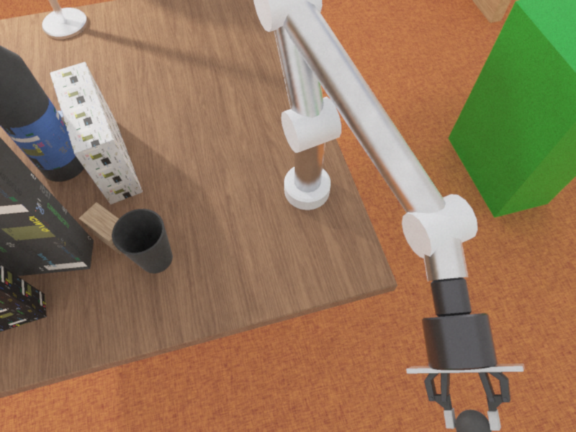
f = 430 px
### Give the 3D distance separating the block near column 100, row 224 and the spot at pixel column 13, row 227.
Close to 0.141 m.

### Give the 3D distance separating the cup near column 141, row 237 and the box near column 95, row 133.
Close to 0.183 m.

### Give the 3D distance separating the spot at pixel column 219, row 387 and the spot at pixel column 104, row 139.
Close to 0.955 m.

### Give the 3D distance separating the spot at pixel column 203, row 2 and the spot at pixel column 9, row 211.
Close to 0.765 m.

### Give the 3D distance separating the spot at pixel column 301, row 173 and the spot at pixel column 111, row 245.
Close to 0.341 m.

